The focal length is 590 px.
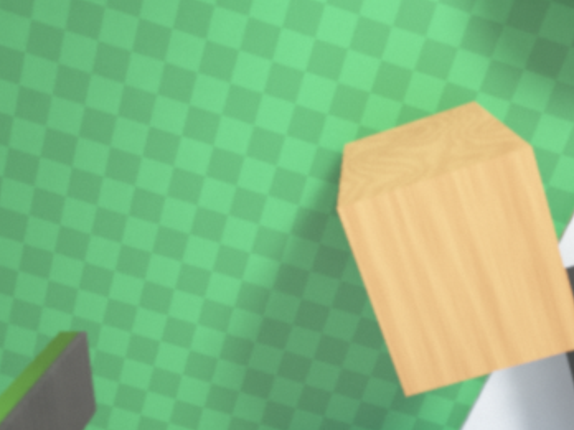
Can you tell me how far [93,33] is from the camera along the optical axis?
0.239 metres

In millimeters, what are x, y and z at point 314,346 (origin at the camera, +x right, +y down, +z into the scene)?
(13, 59, 275)

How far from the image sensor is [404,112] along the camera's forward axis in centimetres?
23.4

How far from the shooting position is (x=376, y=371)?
0.903 feet

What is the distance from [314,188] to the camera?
25.0 centimetres

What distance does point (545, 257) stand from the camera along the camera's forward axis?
16.3cm

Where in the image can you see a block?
(456, 247)

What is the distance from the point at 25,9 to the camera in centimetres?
23.9

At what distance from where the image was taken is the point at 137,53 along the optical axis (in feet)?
0.786

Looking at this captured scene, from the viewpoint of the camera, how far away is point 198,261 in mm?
267
